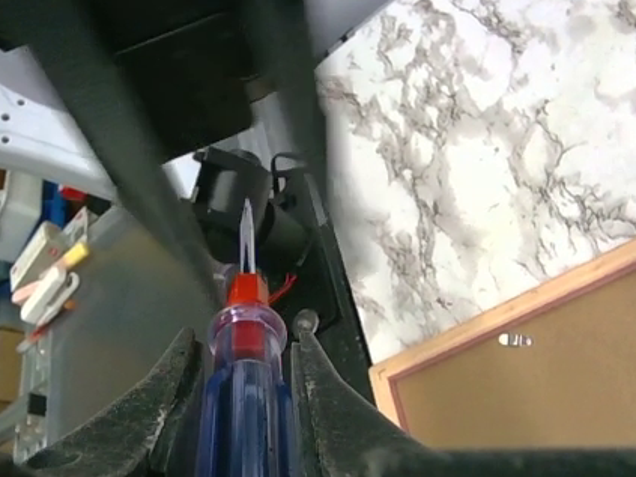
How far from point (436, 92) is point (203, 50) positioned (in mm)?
425

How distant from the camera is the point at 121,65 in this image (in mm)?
182

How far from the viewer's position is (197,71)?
19.5 centimetres

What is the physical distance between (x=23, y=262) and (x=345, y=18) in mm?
636

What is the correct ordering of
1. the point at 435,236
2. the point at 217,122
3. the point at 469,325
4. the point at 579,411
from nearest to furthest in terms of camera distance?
the point at 217,122 → the point at 579,411 → the point at 469,325 → the point at 435,236

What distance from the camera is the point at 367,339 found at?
0.510 metres

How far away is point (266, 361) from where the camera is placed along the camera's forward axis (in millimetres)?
122

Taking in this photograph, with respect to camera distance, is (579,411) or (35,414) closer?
(579,411)

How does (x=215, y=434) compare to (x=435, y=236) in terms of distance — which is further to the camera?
(x=435, y=236)

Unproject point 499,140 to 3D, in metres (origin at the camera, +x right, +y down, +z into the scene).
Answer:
(0.153, -0.082, 0.510)

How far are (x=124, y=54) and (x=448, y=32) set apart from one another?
484 millimetres

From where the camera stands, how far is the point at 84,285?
87.0 cm

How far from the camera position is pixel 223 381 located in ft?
0.362

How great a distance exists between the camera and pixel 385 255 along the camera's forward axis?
0.537m

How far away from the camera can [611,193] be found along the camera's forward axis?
1.416 feet

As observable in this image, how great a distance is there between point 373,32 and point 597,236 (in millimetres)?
369

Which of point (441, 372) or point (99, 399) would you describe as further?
point (99, 399)

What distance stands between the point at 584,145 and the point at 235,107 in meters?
0.340

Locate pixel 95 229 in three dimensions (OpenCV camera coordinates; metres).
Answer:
(-0.353, -0.014, 0.915)

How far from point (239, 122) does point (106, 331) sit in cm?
64.0

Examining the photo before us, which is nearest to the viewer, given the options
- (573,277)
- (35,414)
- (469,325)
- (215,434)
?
(215,434)

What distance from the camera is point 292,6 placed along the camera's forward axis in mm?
165

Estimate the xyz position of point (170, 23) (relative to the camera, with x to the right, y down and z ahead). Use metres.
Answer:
(-0.045, -0.065, 0.179)
